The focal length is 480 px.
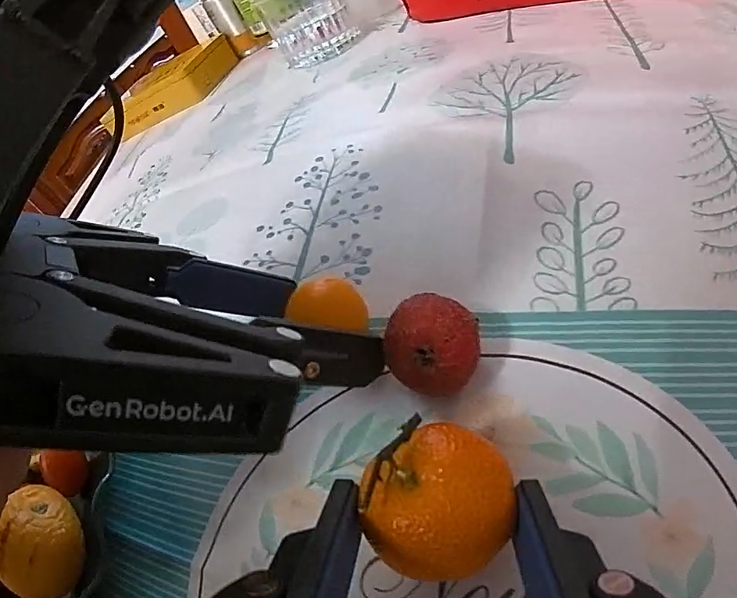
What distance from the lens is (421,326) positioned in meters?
0.15

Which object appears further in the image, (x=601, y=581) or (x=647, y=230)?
(x=647, y=230)

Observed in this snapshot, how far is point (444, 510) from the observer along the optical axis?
3.77 inches

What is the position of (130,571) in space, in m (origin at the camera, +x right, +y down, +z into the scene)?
(-0.112, 0.115, 0.169)

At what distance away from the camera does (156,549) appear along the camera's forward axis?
170 mm

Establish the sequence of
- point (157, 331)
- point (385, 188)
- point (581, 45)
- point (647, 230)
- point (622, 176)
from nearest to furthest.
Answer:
point (157, 331), point (647, 230), point (622, 176), point (385, 188), point (581, 45)

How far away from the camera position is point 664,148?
18.7 centimetres

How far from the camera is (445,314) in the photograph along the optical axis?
0.15m

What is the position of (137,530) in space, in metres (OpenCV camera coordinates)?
(-0.109, 0.099, 0.181)

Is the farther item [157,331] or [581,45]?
[581,45]

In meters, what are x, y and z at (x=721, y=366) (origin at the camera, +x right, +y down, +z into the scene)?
(0.113, 0.018, 0.122)

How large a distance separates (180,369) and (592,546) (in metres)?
0.09

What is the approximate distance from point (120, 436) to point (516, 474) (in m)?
0.11

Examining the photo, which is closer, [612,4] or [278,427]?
[278,427]

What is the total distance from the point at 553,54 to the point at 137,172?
40.1cm

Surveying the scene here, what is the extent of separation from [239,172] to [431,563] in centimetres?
29.8

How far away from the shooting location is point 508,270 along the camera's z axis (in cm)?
18.0

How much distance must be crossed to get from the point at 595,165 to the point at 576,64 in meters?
0.11

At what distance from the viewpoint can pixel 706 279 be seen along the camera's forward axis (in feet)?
0.47

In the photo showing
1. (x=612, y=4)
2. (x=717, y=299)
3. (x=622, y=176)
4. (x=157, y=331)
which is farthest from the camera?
(x=612, y=4)

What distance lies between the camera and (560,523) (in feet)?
0.39

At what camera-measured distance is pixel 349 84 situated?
1.143 ft

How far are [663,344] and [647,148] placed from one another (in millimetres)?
110
